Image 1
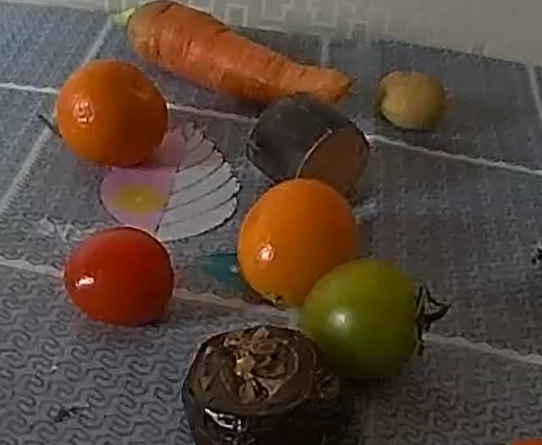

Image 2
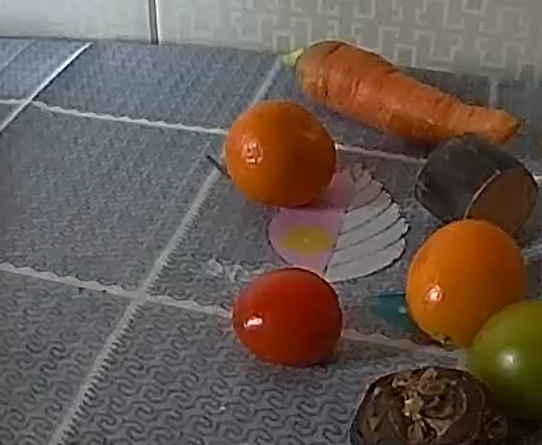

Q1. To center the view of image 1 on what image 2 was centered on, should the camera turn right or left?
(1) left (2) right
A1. 1

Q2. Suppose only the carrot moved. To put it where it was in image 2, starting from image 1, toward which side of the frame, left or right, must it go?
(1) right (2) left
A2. 1

